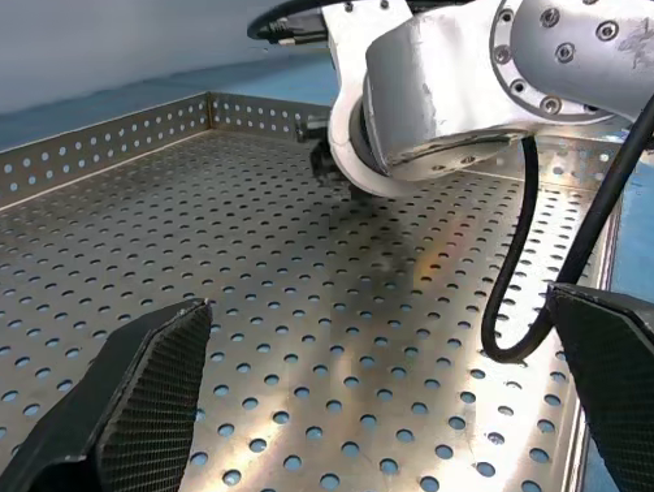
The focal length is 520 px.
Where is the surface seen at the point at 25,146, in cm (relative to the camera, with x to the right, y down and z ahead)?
(-22.8, -7.5, 38.5)

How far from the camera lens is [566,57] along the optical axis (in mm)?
174

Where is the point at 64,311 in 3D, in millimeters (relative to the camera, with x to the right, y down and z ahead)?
(-140, 35, 273)

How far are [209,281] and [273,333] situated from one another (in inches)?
2.40

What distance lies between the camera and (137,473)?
6.9 centimetres

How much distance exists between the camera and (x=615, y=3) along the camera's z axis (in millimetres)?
160

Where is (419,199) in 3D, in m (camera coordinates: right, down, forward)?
(0.071, -0.036, 0.395)

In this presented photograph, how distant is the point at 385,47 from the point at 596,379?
163 mm

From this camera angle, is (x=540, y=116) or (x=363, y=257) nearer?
(x=540, y=116)

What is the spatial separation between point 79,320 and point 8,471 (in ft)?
0.743

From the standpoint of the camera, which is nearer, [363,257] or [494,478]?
[494,478]

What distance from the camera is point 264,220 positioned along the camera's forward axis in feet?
1.199

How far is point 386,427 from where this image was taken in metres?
0.208

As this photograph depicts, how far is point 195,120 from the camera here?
529mm

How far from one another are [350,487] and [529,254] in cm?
20.3

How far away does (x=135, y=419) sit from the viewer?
0.228 ft

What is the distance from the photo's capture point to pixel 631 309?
0.080 m

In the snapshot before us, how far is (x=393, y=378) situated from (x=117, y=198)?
10.48 inches

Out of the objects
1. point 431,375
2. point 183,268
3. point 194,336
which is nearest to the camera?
point 194,336

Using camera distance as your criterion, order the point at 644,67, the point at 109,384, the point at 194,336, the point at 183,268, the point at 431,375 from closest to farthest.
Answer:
the point at 109,384 < the point at 194,336 < the point at 644,67 < the point at 431,375 < the point at 183,268

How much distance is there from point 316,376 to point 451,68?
144 millimetres

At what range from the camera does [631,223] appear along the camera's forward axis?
34.9 centimetres

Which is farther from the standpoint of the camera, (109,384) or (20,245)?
(20,245)
